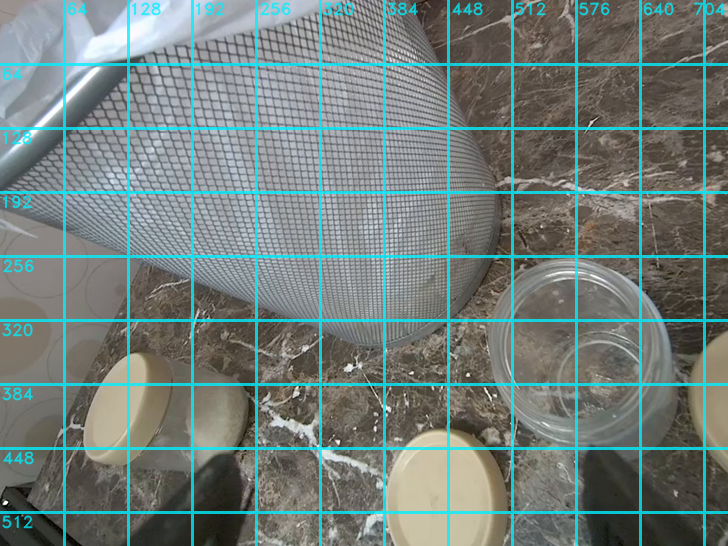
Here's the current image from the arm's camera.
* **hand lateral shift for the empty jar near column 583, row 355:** 11 cm right
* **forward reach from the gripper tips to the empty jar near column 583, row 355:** 16 cm
